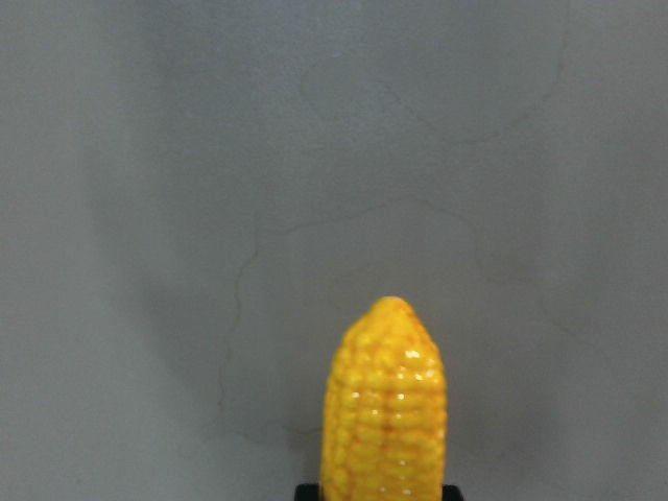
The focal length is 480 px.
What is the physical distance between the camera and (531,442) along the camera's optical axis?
16.6 cm

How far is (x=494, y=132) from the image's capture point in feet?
0.490

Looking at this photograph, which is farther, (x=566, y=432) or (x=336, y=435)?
(x=566, y=432)

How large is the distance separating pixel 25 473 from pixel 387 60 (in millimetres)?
191

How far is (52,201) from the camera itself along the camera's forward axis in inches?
6.14

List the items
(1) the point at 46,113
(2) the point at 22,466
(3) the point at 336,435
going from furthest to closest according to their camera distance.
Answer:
(2) the point at 22,466 > (1) the point at 46,113 > (3) the point at 336,435

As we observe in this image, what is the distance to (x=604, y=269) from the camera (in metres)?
0.156

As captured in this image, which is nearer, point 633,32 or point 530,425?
point 633,32

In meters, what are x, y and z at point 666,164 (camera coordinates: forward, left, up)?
(0.149, -0.104, 0.026)

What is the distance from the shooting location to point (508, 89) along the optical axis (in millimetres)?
147

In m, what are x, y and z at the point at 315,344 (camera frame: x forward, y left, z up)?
(0.162, 0.006, -0.032)

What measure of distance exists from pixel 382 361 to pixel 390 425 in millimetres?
16

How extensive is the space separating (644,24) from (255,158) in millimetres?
124

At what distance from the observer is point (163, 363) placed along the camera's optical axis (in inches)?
6.47

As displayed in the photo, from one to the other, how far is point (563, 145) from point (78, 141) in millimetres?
152

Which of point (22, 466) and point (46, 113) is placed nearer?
point (46, 113)

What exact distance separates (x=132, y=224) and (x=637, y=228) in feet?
0.533

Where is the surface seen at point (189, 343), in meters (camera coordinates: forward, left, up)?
(0.163, 0.049, -0.032)

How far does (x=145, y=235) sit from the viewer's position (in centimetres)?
15.7

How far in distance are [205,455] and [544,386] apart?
4.71 inches

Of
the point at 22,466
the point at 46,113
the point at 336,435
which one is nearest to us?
the point at 336,435

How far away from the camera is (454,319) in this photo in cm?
15.9

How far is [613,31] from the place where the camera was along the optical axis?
144 mm
